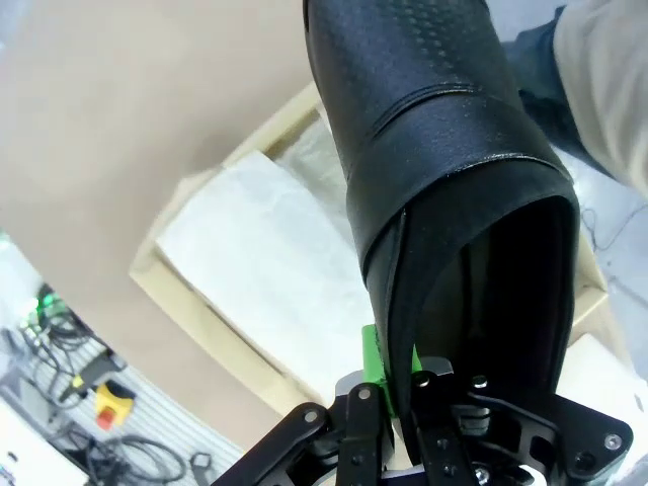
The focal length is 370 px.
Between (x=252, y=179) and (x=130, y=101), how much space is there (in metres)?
0.210

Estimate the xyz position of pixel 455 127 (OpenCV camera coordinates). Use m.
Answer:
(0.035, -0.033, 0.093)

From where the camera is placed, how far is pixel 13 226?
429 mm

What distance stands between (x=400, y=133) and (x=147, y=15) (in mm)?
394

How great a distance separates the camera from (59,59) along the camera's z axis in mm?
340

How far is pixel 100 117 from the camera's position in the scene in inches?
14.59

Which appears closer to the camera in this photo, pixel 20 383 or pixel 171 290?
pixel 171 290

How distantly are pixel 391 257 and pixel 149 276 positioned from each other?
381 millimetres

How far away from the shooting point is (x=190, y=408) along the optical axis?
21.10 inches

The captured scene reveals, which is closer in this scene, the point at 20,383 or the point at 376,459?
the point at 376,459

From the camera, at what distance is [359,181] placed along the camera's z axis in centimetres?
11.1

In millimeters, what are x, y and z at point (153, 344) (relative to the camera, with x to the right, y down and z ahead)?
(-253, 141, 489)

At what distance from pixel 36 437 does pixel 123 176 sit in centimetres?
88.0

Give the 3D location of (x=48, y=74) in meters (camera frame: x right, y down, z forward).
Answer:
(-0.368, -0.232, 0.347)

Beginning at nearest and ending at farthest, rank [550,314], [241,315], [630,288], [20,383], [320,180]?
1. [550,314]
2. [320,180]
3. [241,315]
4. [20,383]
5. [630,288]

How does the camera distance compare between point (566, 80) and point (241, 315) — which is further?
point (566, 80)

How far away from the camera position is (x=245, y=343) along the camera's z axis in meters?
0.464

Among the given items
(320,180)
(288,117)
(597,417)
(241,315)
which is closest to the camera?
(597,417)

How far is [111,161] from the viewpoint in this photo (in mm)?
391

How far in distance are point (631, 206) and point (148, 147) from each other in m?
1.721

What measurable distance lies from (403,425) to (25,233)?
1.946 ft

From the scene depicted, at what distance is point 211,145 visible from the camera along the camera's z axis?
1.251 ft

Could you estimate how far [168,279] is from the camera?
41.7 cm
